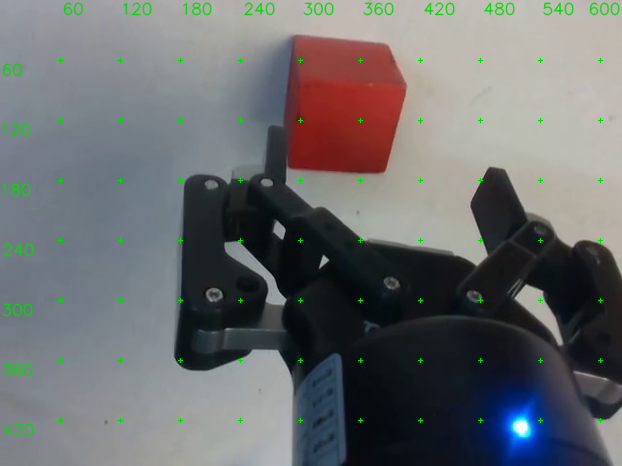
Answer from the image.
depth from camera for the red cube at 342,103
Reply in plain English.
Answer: From where the picture was taken, the red cube at 342,103 is about 27.1 centimetres away.
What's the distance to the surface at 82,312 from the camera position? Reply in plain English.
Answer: The distance between the lens and the surface at 82,312 is 41.1 centimetres.
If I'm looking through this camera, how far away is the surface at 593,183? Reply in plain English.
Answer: By my estimate, the surface at 593,183 is 37.7 centimetres from the camera.
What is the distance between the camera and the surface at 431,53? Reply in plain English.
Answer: The picture puts the surface at 431,53 at a depth of 31.4 centimetres.
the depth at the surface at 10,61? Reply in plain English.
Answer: The depth of the surface at 10,61 is 29.8 centimetres.
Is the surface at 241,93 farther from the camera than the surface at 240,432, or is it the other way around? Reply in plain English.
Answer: Between the surface at 241,93 and the surface at 240,432, the greater distance from the camera belongs to the surface at 240,432.
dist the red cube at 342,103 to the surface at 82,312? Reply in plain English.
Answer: The red cube at 342,103 and the surface at 82,312 sit about 24.9 centimetres from each other.
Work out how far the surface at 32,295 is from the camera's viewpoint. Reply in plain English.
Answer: The distance from the camera to the surface at 32,295 comes out to 39.8 centimetres.
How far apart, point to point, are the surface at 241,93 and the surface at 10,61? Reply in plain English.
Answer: The straight-line distance between the surface at 241,93 and the surface at 10,61 is 11.5 centimetres.
